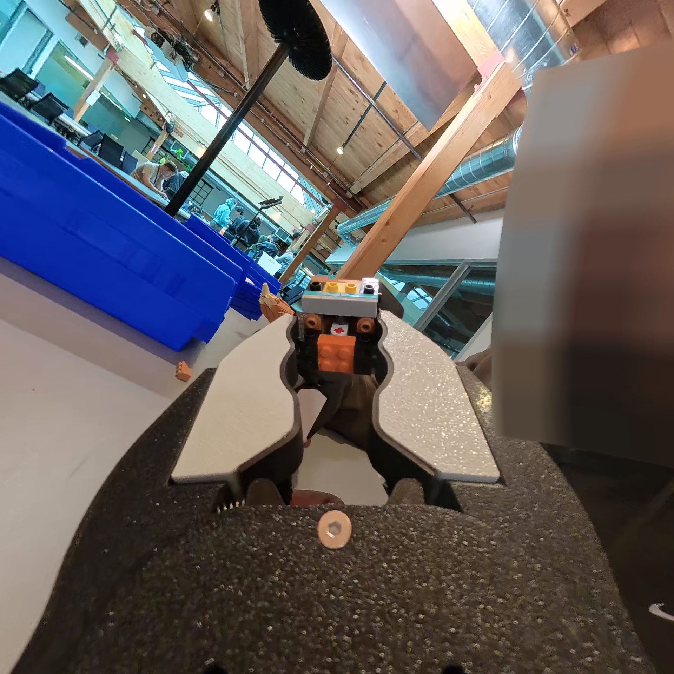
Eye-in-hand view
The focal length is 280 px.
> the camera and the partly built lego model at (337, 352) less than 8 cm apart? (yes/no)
No
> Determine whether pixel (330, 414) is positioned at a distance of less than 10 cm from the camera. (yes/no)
No
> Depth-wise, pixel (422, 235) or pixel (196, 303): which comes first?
Pixel (196, 303)
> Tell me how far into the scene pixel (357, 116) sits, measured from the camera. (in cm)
404.3 cm
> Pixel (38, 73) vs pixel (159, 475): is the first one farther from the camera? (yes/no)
Yes
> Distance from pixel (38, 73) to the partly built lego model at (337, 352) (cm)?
812.1 cm
